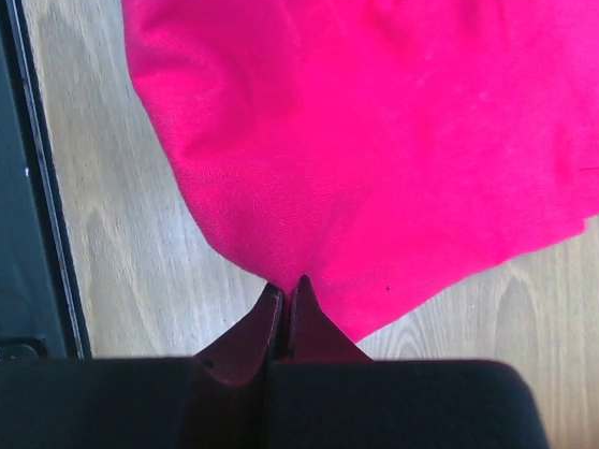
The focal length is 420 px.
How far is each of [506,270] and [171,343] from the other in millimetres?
204

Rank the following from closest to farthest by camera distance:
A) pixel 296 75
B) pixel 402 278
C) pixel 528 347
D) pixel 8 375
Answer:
1. pixel 8 375
2. pixel 296 75
3. pixel 402 278
4. pixel 528 347

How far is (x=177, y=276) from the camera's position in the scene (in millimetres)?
243

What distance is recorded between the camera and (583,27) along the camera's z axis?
212 millimetres

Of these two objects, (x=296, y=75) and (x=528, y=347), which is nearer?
(x=296, y=75)

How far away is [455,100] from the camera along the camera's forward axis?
217 millimetres

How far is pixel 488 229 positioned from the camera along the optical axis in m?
0.232

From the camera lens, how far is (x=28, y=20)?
0.711 ft

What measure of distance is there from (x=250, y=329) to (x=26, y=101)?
206 mm

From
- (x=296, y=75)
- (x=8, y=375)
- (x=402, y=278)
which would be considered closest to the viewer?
(x=8, y=375)

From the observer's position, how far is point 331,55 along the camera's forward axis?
0.209 m

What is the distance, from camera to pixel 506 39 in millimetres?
210

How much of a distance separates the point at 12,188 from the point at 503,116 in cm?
26.8

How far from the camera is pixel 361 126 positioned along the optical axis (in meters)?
0.215

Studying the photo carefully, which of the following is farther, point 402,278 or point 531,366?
point 531,366

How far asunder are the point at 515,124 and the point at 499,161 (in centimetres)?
2.1

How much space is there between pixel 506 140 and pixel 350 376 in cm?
22.4

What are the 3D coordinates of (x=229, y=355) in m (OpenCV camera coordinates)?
(-0.014, 0.025, 0.081)

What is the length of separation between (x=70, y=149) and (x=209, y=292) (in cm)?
10.9

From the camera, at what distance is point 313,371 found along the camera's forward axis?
3.4cm

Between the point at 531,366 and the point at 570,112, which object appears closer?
the point at 570,112

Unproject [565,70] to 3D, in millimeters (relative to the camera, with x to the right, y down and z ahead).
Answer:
(139, -80, 216)

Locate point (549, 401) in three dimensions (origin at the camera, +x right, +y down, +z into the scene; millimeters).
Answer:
(161, 114, 265)
